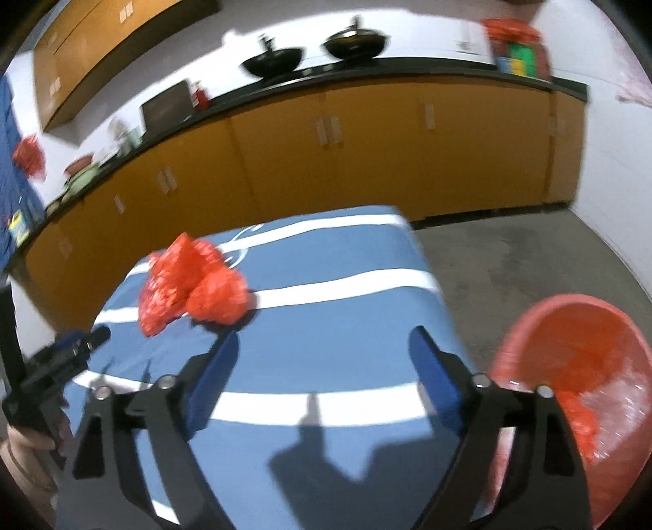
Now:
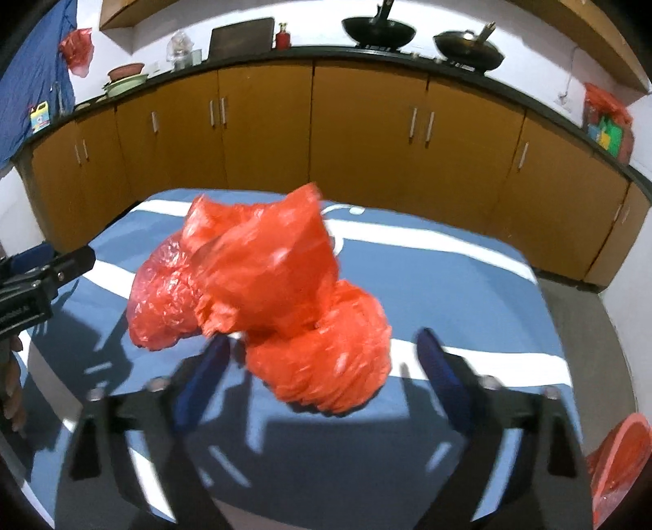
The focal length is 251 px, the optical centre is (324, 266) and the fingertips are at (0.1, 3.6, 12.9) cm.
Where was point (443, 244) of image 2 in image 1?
[308, 226]
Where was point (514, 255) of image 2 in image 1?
[377, 211]
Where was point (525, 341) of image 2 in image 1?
[365, 265]
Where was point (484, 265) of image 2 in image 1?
[339, 228]
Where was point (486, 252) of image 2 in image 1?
[345, 218]
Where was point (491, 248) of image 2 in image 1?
[352, 214]
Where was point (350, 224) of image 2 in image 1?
[251, 237]
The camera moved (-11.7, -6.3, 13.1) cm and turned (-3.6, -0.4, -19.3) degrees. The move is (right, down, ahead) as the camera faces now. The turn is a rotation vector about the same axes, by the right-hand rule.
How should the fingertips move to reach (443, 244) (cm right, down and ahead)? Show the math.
In image 1: (308, 226)
Lens distortion: too large to triangulate
Depth by eye: about 23.4 cm
Right of the camera: about 12.1 cm
Down from the camera: about -2.3 cm
Offset = (right, down, depth) - fingertips = (12.1, -2.3, 23.4) - (0.1, 3.6, 12.9) = (12.0, -5.9, 10.5) cm
Between the fingers? no
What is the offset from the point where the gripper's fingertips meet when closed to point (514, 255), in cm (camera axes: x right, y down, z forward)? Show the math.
In image 1: (377, 211)
Lens distortion: too large to triangulate
Depth by eye: about 24.1 cm
Right of the camera: about 23.1 cm
Down from the camera: about -1.4 cm
Offset = (right, down, depth) - fingertips = (23.1, -1.4, 24.1) - (0.1, 3.6, 12.9) = (23.0, -5.0, 11.2) cm
Between the fingers? no
